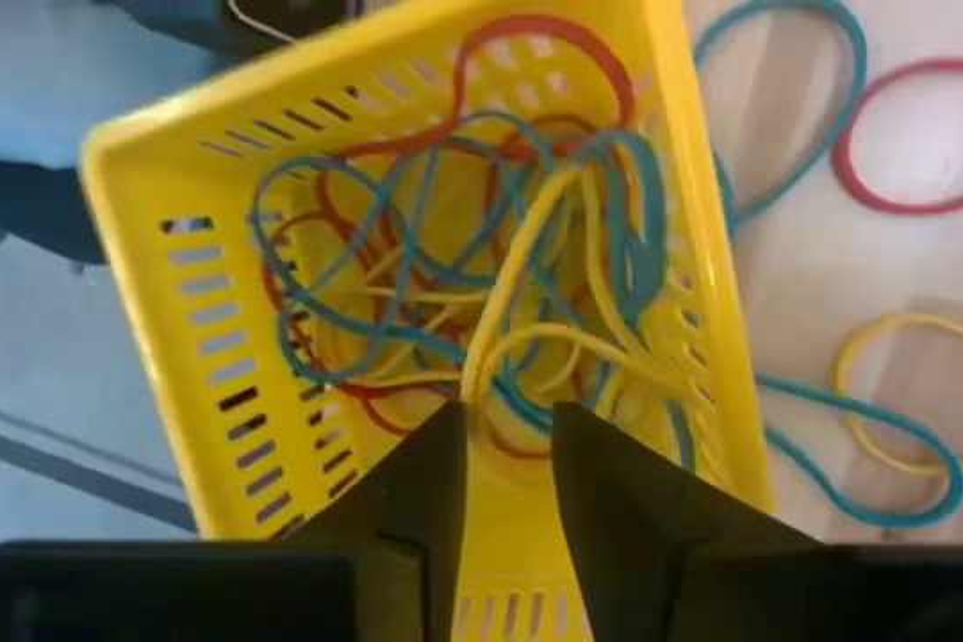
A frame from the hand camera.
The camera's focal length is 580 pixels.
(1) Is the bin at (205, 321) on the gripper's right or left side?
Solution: Left
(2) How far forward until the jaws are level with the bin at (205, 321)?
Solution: 27 mm
